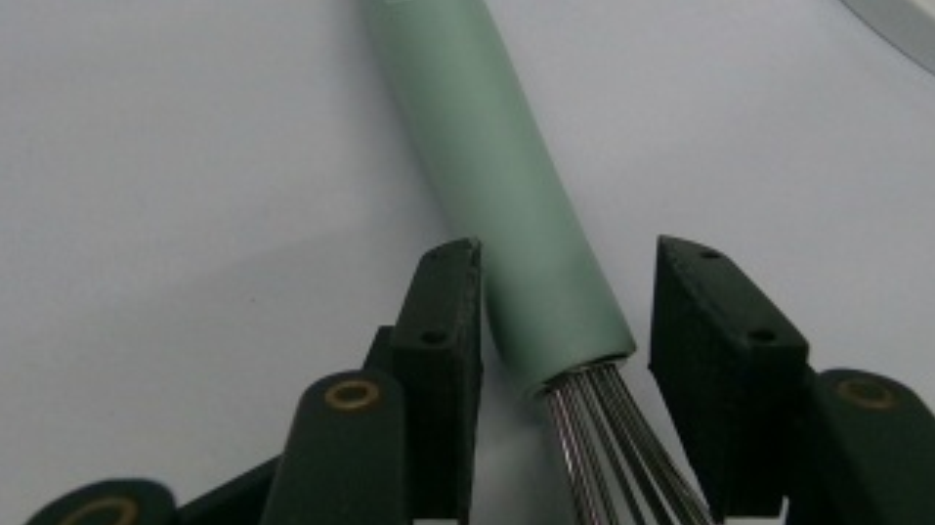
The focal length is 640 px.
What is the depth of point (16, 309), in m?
0.115
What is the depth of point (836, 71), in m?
0.156
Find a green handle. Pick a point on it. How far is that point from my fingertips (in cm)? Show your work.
Where the fingertips would meet: at (555, 297), depth ≈ 11.4 cm
Green handle: at (555, 315), depth ≈ 8.9 cm
Ahead = object depth - fingertip depth = 8.9 - 11.4 = -2.5 cm
Right of the fingertips ≈ -0.2 cm
Down from the fingertips ≈ 0.1 cm
Distance = √(ahead² + right² + down²) = √((-2.5)² + (-0.2)² + 0.1²) = 2.5 cm
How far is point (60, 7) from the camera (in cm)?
13.6
